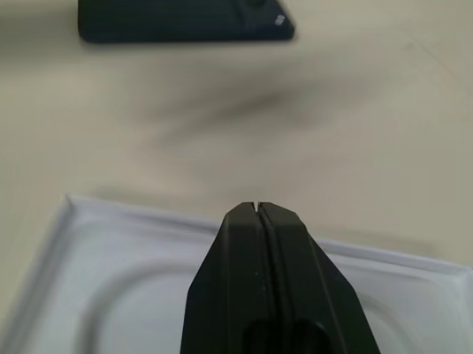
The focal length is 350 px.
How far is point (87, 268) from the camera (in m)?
0.142
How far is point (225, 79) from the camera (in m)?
0.221
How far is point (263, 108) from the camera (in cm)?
20.8
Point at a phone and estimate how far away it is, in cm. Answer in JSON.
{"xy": [115, 23], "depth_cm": 24.3}
